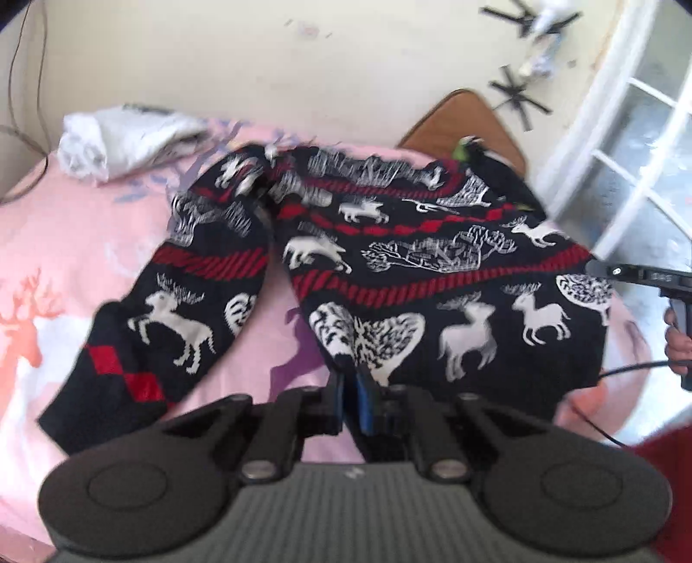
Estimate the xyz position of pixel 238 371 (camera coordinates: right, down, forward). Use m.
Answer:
(-0.068, 0.046, 0.180)

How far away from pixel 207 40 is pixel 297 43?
160mm

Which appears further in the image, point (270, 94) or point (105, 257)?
point (270, 94)

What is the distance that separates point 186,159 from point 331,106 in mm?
314

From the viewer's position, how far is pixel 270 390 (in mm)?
179

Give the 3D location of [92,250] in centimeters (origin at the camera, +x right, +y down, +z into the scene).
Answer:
(-21.6, -3.6, 20.1)

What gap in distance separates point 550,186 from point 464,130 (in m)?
0.37

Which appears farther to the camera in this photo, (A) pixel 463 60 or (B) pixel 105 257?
(A) pixel 463 60

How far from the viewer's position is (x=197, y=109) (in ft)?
1.51

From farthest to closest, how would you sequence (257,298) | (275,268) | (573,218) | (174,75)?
(573,218) > (174,75) > (275,268) > (257,298)

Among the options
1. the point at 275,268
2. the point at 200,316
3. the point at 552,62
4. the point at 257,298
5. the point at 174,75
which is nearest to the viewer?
the point at 200,316

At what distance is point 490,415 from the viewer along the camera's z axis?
0.266 feet

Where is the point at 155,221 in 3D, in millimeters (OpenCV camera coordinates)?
(-182, -67, 250)

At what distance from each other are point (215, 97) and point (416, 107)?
15.69 inches

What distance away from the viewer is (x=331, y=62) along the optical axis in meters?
0.47

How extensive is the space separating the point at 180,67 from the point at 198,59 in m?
0.03

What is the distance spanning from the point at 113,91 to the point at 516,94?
0.85 m

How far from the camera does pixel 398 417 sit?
0.301 feet

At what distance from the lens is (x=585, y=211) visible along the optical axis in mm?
717

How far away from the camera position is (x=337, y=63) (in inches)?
18.75

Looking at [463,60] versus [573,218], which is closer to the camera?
[463,60]

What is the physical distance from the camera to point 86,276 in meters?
0.18

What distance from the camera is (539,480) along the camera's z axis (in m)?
0.05
